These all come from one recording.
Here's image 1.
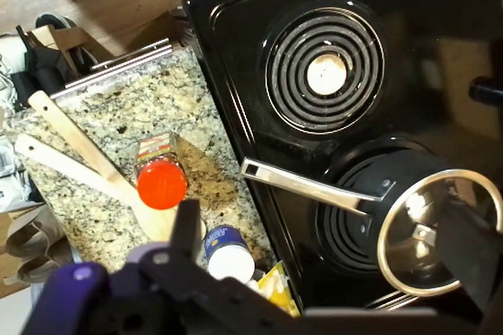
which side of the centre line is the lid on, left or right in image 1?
Left
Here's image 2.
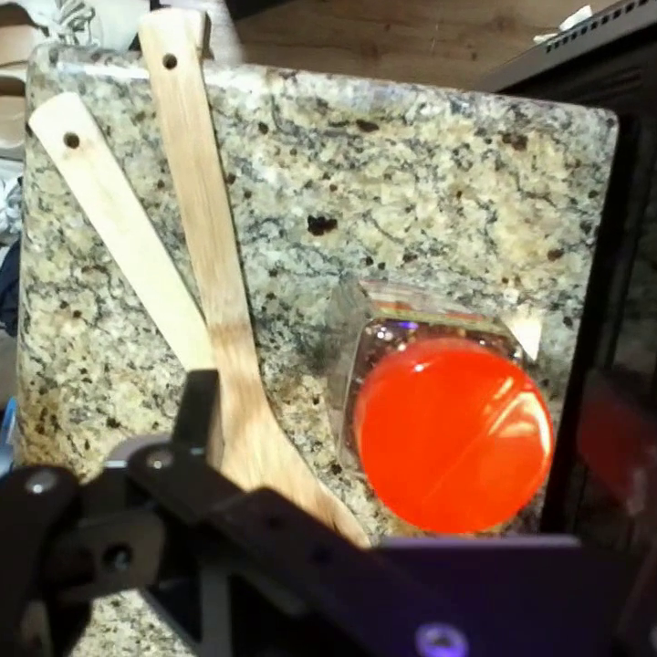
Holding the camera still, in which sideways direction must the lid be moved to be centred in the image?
Left
